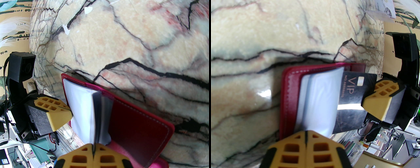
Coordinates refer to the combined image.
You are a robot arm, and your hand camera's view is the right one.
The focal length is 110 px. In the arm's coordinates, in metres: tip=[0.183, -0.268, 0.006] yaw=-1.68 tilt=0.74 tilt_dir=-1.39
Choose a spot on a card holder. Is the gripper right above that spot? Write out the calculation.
Card holder: at (289, 98)
Going straight down, the gripper lands at: (297, 129)
Error right in the picture ~ -0.011 m
Error up in the picture ~ 0.038 m
Picture right, in the arm's axes = (cos(yaw), sin(yaw)) = (cos(-1.68), sin(-1.68)) = (-0.109, -0.994)
Picture up, in the arm's axes = (-sin(yaw), cos(yaw)) = (0.994, -0.109)
Move = error right * picture right + error up * picture up = -0.011 * (-0.109, -0.994) + 0.038 * (0.994, -0.109) = (0.039, 0.007) m
New position = tip + move = (0.183, -0.268) + (0.039, 0.007) = (0.222, -0.261) m
Distance to move = sqrt(0.039**2 + 0.007**2) = 0.040 m
Lined up (within 0.02 m)? 0.040 >= 0.02, so no
